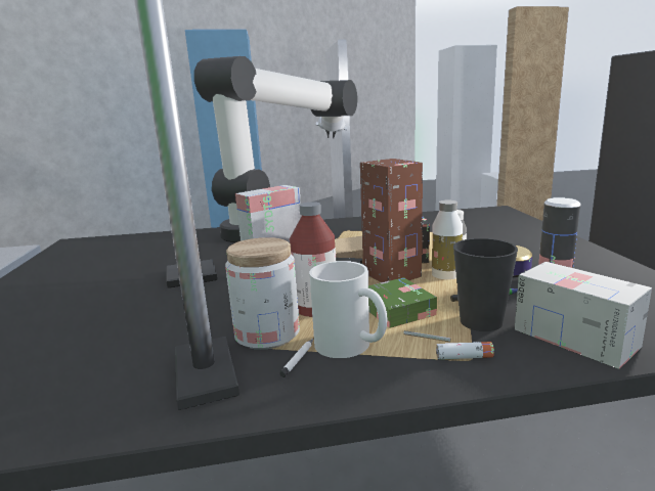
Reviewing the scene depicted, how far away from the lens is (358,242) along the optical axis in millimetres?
886

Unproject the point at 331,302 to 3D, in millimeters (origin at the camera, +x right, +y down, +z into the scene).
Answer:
(5, 66, 537)

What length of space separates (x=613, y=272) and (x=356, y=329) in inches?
19.82

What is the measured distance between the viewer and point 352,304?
540 millimetres

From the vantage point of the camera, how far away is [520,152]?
83.01 inches

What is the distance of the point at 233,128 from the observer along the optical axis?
99.0 cm

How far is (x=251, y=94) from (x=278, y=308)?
1.910ft

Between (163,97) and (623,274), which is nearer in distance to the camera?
(163,97)

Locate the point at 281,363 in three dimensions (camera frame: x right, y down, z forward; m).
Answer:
(-0.054, 0.141, 0.556)

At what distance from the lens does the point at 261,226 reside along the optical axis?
0.659 metres

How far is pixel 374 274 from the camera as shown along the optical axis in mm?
791

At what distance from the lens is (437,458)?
4.000 feet

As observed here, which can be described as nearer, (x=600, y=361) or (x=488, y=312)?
(x=600, y=361)

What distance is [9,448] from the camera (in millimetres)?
450

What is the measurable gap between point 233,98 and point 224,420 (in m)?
0.701

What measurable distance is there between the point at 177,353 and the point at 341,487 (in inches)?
31.05

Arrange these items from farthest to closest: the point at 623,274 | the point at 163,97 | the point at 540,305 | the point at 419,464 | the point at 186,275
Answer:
the point at 419,464, the point at 623,274, the point at 540,305, the point at 186,275, the point at 163,97

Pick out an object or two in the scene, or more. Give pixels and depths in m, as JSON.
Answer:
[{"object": "jar", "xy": [262, 293], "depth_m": 0.561}, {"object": "mug", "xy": [343, 309], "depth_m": 0.538}, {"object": "can", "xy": [559, 231], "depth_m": 0.697}, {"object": "bottle", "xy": [445, 239], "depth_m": 0.752}]
